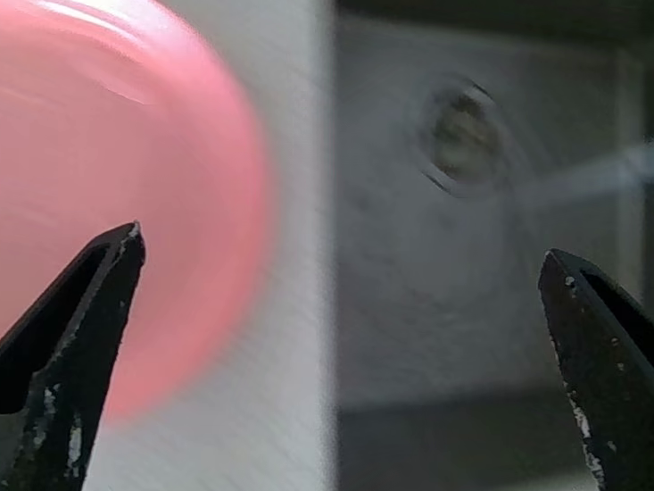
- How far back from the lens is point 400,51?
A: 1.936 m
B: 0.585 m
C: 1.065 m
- B
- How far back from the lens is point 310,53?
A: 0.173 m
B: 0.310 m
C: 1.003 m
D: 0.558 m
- B
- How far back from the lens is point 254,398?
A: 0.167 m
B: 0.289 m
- B
